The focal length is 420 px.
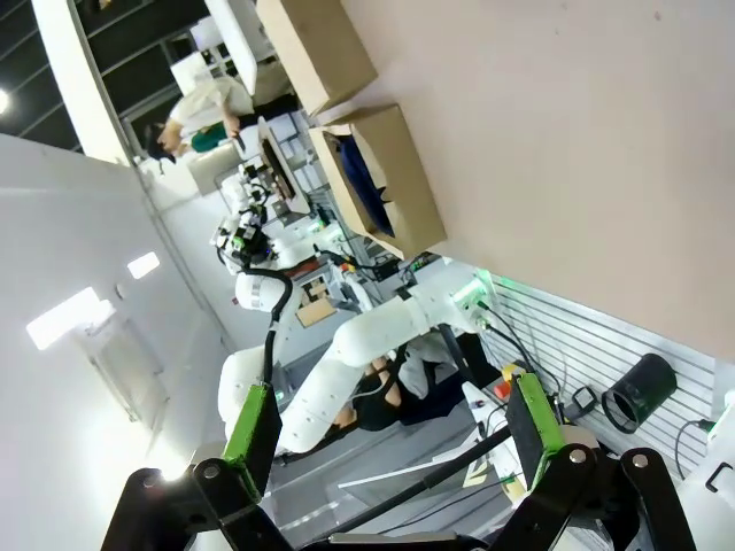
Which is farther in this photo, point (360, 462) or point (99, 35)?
point (99, 35)

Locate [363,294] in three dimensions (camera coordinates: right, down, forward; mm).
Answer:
(-29, 57, 2709)

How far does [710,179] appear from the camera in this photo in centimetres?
20.2

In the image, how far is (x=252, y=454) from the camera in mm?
106

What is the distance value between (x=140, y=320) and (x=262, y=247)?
3.189 metres

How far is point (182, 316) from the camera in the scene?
4865 mm

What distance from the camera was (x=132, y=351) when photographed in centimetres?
311.7

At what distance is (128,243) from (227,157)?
238.8 cm

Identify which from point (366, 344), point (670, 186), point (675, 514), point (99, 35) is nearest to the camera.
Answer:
point (675, 514)

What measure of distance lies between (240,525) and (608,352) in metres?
0.722

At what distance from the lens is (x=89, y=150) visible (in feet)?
16.058

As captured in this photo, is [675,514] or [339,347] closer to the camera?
[675,514]

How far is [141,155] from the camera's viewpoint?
5.502 metres

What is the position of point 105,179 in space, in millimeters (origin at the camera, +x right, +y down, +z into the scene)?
(-3083, -1244, 4154)

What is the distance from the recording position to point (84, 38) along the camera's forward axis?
14.739 feet

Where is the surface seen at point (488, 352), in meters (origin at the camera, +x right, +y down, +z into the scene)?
(0.362, 0.202, 1.216)

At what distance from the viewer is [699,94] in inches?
6.98

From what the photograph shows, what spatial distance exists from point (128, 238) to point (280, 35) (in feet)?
14.573

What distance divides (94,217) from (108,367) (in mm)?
1757

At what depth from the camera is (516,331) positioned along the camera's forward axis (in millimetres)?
961

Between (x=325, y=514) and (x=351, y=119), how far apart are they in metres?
3.678

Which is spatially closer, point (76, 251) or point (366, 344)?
point (366, 344)

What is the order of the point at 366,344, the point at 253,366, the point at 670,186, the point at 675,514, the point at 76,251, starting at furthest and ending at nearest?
the point at 76,251 → the point at 253,366 → the point at 366,344 → the point at 670,186 → the point at 675,514
